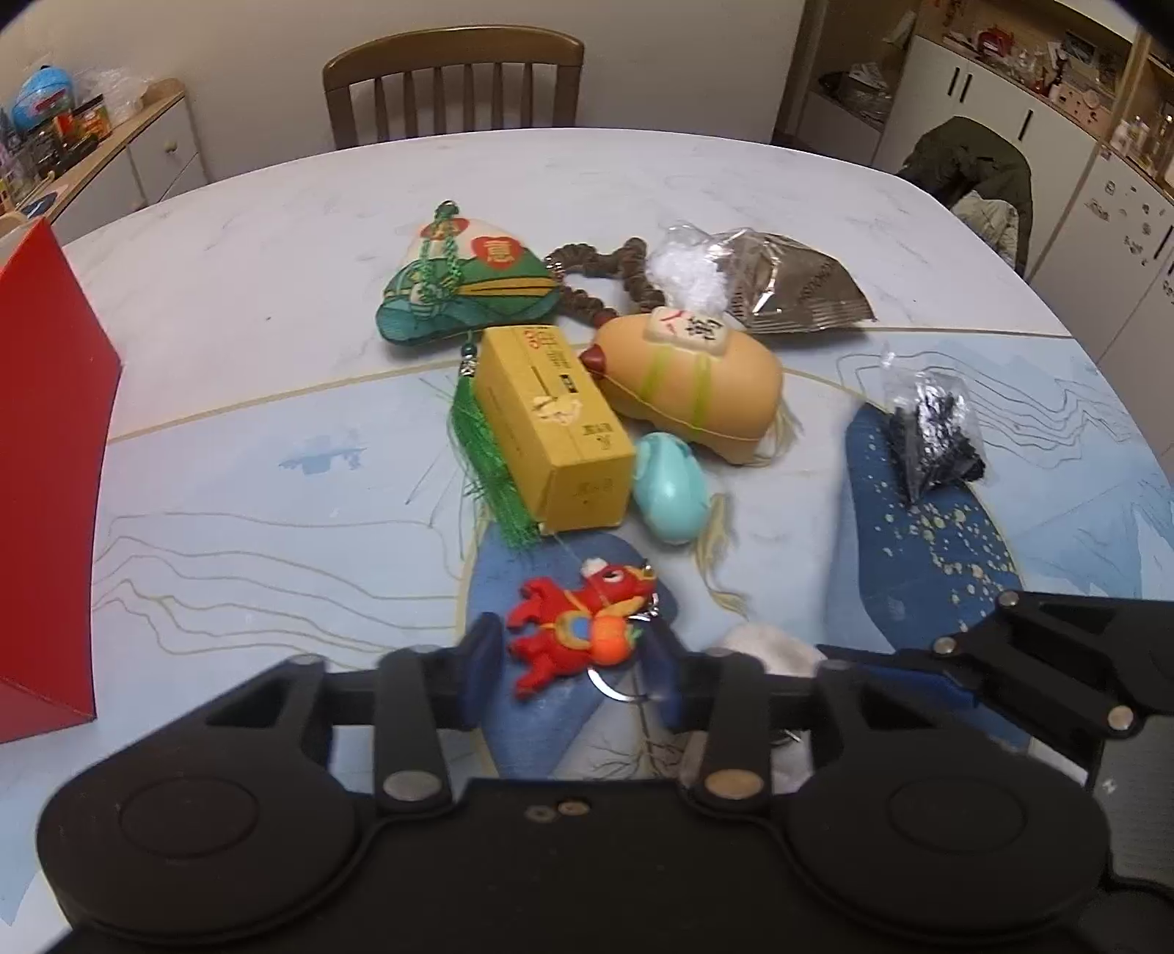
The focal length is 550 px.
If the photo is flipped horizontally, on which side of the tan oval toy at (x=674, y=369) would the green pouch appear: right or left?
right
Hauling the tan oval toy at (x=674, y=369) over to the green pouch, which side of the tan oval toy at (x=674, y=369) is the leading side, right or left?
left
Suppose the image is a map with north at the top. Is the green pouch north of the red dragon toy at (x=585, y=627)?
yes
